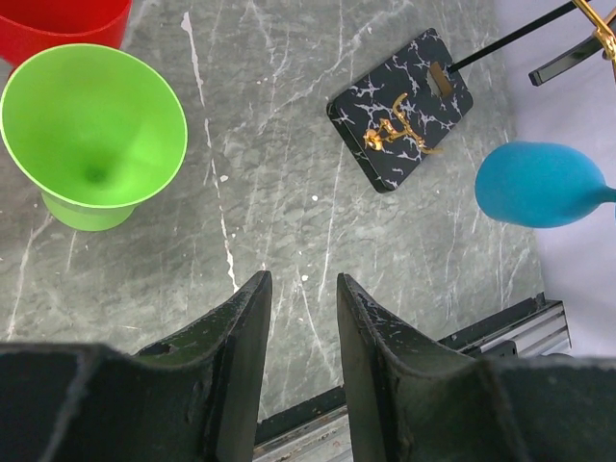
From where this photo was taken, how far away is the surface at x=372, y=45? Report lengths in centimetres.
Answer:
The depth is 52.4 centimetres.
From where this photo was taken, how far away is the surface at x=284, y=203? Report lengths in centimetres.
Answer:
The depth is 42.6 centimetres.
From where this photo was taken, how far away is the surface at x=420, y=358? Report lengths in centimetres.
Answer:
The depth is 7.0 centimetres.
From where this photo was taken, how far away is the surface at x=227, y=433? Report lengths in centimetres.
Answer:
The depth is 8.3 centimetres.
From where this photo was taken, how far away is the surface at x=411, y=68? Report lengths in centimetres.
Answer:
The depth is 53.4 centimetres.
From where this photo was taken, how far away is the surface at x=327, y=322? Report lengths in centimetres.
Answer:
The depth is 44.2 centimetres.
